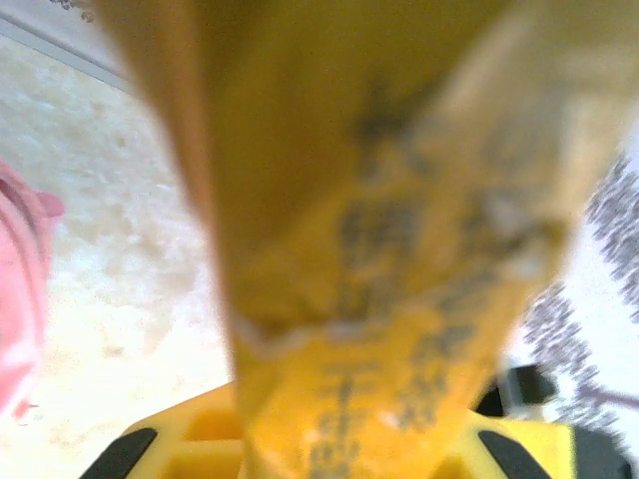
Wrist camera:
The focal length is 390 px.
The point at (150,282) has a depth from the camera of 458 millimetres.
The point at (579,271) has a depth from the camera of 562 millimetres.
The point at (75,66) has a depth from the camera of 477 millimetres.
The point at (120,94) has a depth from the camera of 516 millimetres.
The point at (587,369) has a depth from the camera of 540 millimetres.
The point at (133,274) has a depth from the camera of 443 millimetres.
